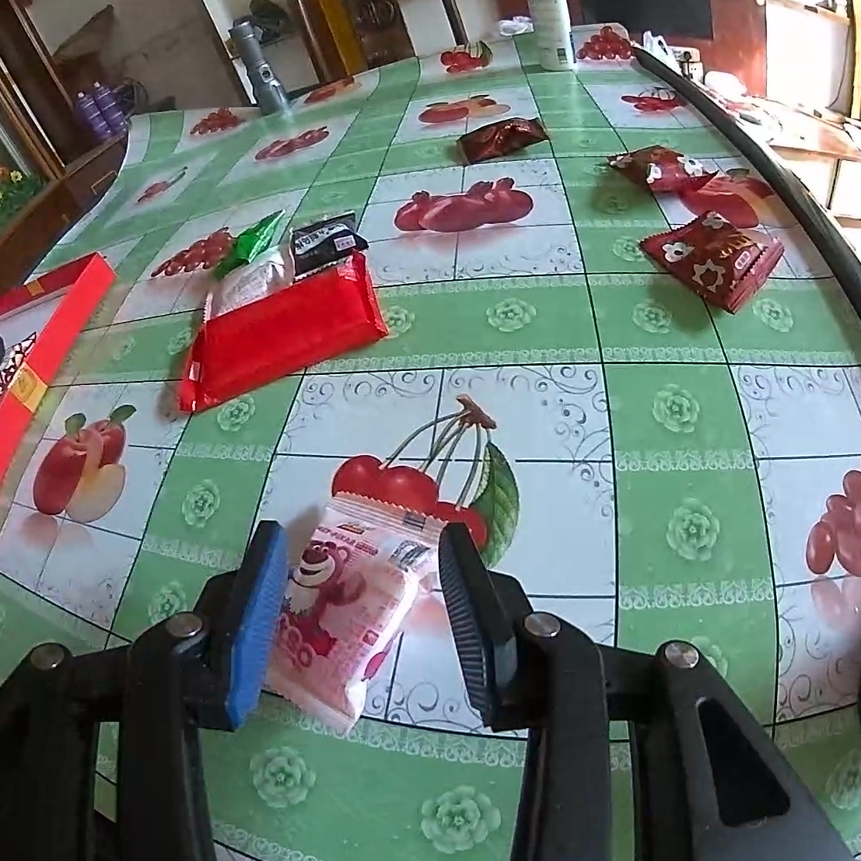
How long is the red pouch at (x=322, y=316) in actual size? 4.3 inches
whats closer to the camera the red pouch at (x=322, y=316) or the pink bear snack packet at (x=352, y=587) the pink bear snack packet
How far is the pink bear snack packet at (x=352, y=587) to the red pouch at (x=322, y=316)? 5.3 inches
